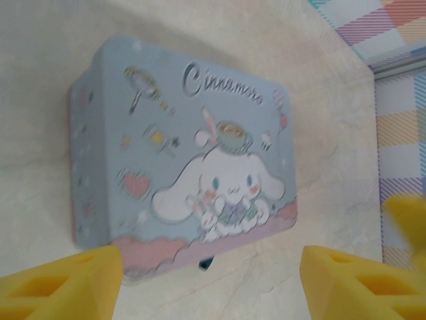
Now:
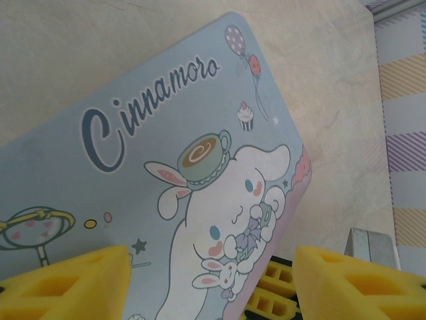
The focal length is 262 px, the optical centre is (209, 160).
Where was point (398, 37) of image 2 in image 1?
[394, 95]
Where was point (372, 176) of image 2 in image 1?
[364, 209]
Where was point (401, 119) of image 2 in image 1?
[394, 164]
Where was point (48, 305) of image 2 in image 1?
on the gripper
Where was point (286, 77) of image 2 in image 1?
[297, 110]
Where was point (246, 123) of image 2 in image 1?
moved
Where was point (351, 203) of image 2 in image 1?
[342, 227]
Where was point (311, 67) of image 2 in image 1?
[318, 106]
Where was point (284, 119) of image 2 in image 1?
moved
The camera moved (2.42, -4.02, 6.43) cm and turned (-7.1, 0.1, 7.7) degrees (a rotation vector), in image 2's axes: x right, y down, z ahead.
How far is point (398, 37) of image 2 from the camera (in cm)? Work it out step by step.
Same point in image 1: (394, 95)
Lens distortion: small
Corrected for the turn = (394, 95) rotated by (7.1, -0.1, -7.7) degrees = (389, 34)
Disparity in x = 389 - 398 = -9 px, too small to triangulate
Depth by eye ≈ 61.4 cm
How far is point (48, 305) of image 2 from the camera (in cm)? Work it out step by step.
Same point in image 1: it moves with the camera, so can't triangulate
Depth by eye ≈ 5.7 cm
